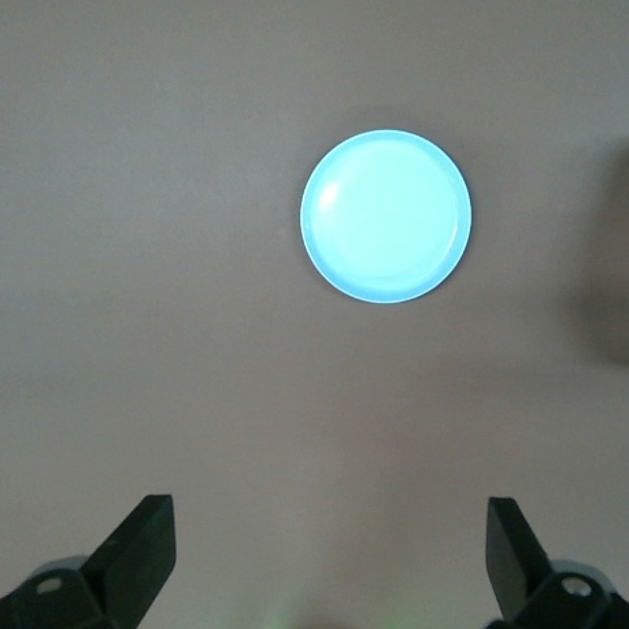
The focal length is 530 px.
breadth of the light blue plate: 18.5 centimetres
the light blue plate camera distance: 58.7 centimetres
